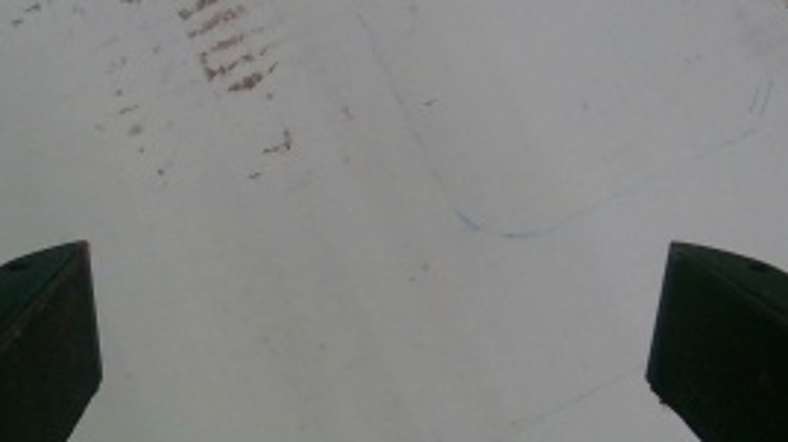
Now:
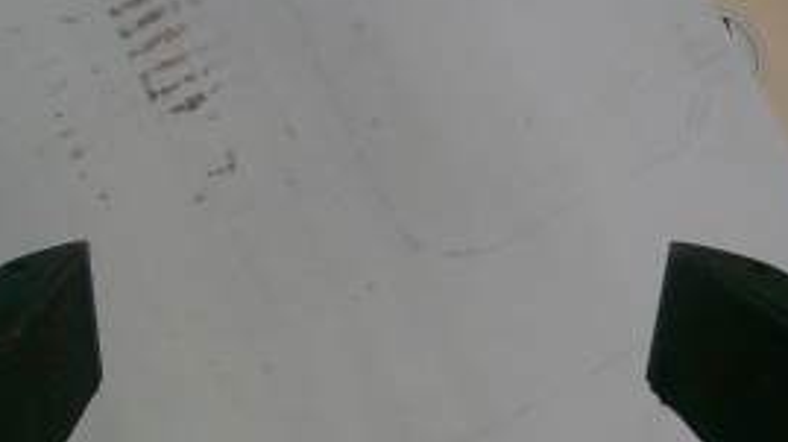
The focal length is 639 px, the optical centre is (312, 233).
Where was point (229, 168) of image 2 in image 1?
[286, 146]
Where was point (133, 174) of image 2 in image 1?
[190, 150]
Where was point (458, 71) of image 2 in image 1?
[514, 54]
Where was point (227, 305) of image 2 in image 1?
[281, 282]
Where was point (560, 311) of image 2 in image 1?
[620, 297]
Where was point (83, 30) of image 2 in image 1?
[144, 11]
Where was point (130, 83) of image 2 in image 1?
[189, 62]
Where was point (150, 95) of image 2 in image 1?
[209, 74]
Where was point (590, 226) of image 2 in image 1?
[650, 211]
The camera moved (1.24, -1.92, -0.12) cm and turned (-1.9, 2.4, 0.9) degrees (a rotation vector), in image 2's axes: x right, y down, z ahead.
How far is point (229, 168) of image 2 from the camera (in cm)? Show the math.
Match in image 1: (286, 146)
Lens distortion: small
With the camera's turn undone = (286, 146) rotated by (1.9, -2.4, -0.9) degrees = (257, 125)
Shift in y = 125 − 168 = -43 px
Pixels from centre = 125 − 233 = -108 px
Depth = (focal length × move down − pixels from centre × move ahead) ÷ shift = (639 × (-1.92) − (-108) × (-0.12)) ÷ (-43) = (-1226.88 − 12.96) ÷ (-43) = -1239.84 ÷ (-43) = 28.8 cm
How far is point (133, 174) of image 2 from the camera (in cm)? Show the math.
Match in image 1: (190, 150)
Lens distortion: small
With the camera's turn undone = (190, 150) rotated by (1.9, -2.4, -0.9) degrees = (160, 130)
Shift in y = 130 − 174 = -44 px
Pixels from centre = 130 − 233 = -103 px
Depth = (focal length × move down − pixels from centre × move ahead) ÷ shift = (639 × (-1.92) − (-103) × (-0.12)) ÷ (-44) = (-1226.88 − 12.36) ÷ (-44) = -1239.24 ÷ (-44) = 28.2 cm
